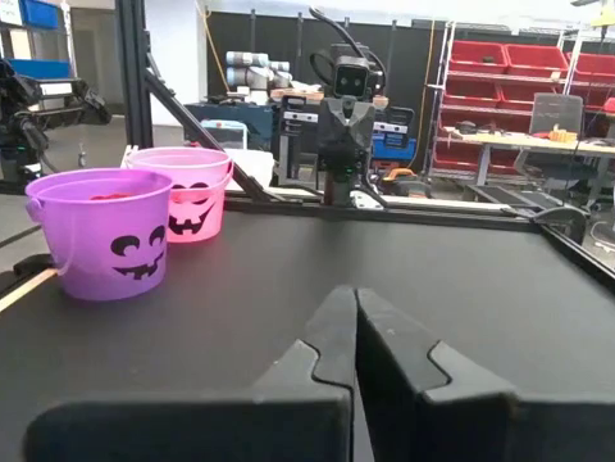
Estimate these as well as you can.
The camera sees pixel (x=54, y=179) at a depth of 47.4 cm.
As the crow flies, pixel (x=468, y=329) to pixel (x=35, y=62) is 472.7 cm.
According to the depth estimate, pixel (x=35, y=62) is 391.9 cm from the camera.
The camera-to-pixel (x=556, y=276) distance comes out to 56.4 cm.
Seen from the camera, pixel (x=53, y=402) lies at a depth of 30.9 cm.
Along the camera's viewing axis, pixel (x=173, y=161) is 66.7 cm out.
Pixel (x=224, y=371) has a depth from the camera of 35.2 cm.
